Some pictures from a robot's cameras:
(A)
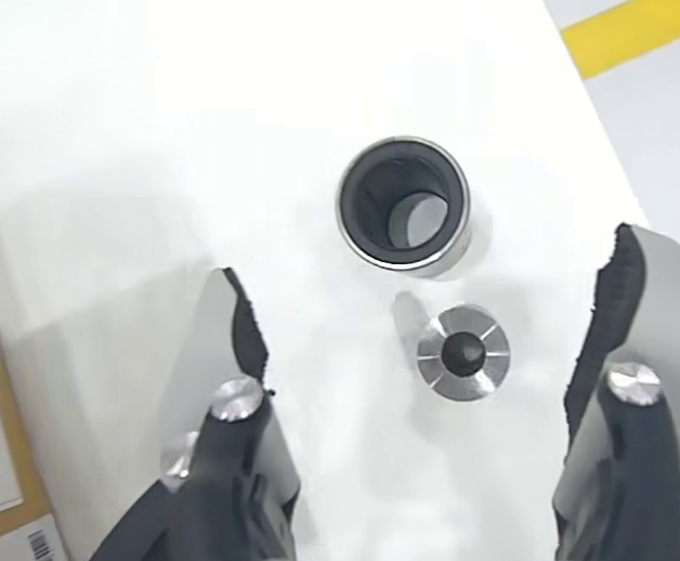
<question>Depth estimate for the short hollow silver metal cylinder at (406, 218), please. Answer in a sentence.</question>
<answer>The picture puts the short hollow silver metal cylinder at (406, 218) at a depth of 263 mm.</answer>
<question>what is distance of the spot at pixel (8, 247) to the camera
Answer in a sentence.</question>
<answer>The distance from the camera to the spot at pixel (8, 247) comes out to 328 mm.</answer>
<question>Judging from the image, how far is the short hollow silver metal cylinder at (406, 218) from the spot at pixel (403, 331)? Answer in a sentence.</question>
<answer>Taking depth into account, the short hollow silver metal cylinder at (406, 218) and the spot at pixel (403, 331) are 58 mm apart.</answer>
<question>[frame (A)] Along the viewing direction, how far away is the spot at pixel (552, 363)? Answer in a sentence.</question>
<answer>The spot at pixel (552, 363) lies at roughly 239 mm from the camera.</answer>
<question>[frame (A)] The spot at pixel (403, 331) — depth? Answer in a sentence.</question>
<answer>The spot at pixel (403, 331) sits 261 mm from the camera.</answer>
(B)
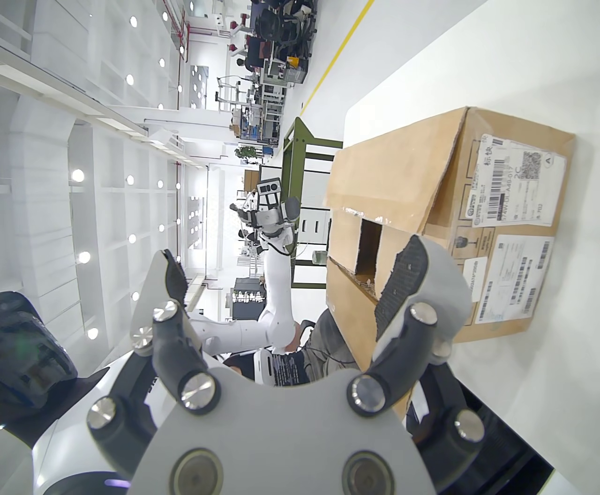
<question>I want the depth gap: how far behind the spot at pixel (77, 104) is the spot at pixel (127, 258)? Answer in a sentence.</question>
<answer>Depth-wise, the spot at pixel (127, 258) exceeds the spot at pixel (77, 104) by 1763 mm.</answer>
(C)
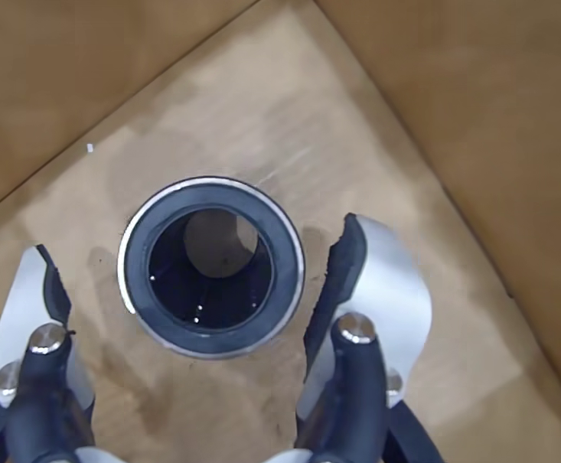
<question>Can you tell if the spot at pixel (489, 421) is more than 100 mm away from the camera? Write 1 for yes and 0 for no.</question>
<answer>1</answer>
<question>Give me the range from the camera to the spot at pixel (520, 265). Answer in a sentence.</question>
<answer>From where the picture was taken, the spot at pixel (520, 265) is about 157 mm away.</answer>
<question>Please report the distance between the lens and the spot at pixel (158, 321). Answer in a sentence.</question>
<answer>The spot at pixel (158, 321) is at a depth of 96 mm.</answer>
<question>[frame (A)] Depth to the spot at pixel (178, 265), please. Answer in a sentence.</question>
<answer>By my estimate, the spot at pixel (178, 265) is 298 mm from the camera.</answer>
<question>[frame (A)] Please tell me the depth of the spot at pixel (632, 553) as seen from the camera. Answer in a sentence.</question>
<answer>Along the camera's viewing axis, the spot at pixel (632, 553) is 57 mm out.</answer>
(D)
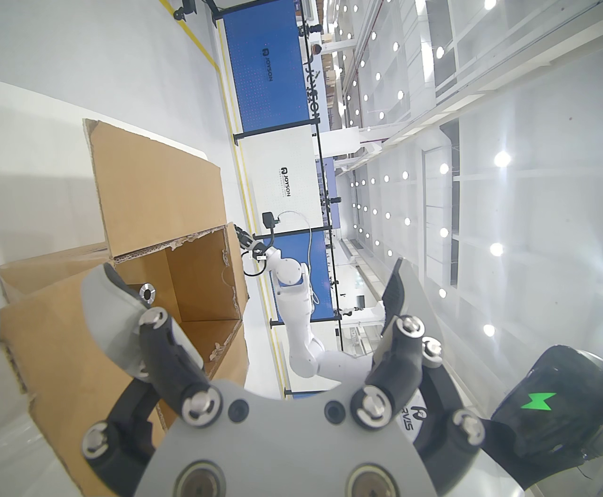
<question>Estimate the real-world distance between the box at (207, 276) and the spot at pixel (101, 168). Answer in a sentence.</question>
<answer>The box at (207, 276) and the spot at pixel (101, 168) sit about 355 mm from each other.</answer>
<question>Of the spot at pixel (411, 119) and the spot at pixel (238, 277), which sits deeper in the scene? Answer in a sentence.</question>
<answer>Of the spot at pixel (411, 119) and the spot at pixel (238, 277), the camera is farther from the spot at pixel (411, 119).</answer>
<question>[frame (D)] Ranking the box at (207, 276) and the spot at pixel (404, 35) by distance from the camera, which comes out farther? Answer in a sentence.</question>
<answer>Of the box at (207, 276) and the spot at pixel (404, 35), the one with the larger depth is the spot at pixel (404, 35).</answer>
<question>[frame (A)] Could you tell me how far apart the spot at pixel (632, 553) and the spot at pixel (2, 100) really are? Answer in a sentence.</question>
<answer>Taking depth into account, the spot at pixel (632, 553) and the spot at pixel (2, 100) are 388 mm apart.</answer>
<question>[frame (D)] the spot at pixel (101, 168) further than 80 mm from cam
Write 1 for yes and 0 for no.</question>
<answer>1</answer>
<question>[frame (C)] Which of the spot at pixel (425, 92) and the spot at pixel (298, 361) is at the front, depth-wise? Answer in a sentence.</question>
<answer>Between the spot at pixel (425, 92) and the spot at pixel (298, 361), the one closer to the camera is the spot at pixel (425, 92).</answer>
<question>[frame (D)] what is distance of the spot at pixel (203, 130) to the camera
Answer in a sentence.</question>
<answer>Along the camera's viewing axis, the spot at pixel (203, 130) is 2162 mm out.</answer>
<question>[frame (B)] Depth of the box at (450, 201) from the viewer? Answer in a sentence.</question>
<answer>The distance between the lens and the box at (450, 201) is 197 mm.</answer>
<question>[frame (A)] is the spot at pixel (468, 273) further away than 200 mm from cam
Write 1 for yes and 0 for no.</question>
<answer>1</answer>
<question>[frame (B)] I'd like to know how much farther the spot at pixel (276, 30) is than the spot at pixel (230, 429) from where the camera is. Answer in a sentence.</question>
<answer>The difference in camera distance, the spot at pixel (276, 30) minus the spot at pixel (230, 429), is 3355 mm.</answer>
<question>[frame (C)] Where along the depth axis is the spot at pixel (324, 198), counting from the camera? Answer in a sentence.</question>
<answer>From the lens, the spot at pixel (324, 198) is about 167 mm away.</answer>
